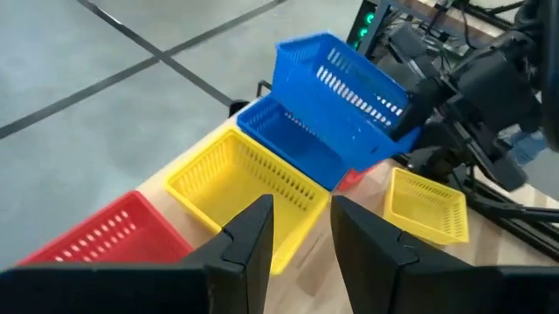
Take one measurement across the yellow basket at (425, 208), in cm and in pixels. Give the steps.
Actual span ~ 15.6 cm
Edge pixels: (387, 194), (467, 225)
Apparent span = sqrt((467 - 387)**2 + (225 - 194)**2) = 86 px
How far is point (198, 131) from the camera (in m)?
1.646
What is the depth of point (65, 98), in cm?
161.6
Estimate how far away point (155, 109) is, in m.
1.686
